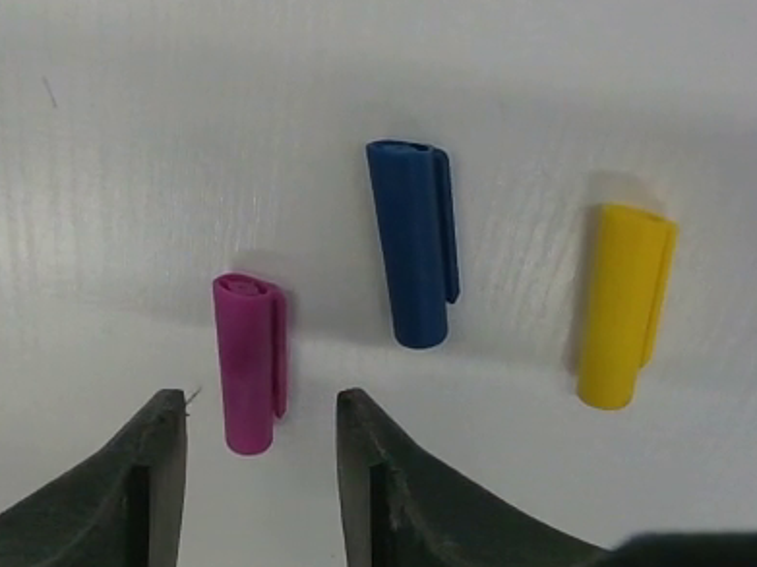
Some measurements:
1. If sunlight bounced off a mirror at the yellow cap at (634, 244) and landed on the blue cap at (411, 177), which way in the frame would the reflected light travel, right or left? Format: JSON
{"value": "left"}
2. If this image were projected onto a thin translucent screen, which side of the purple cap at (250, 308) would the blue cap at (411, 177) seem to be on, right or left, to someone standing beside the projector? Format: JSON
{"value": "right"}
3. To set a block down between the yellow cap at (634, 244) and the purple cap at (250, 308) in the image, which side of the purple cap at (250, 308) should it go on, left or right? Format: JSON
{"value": "right"}
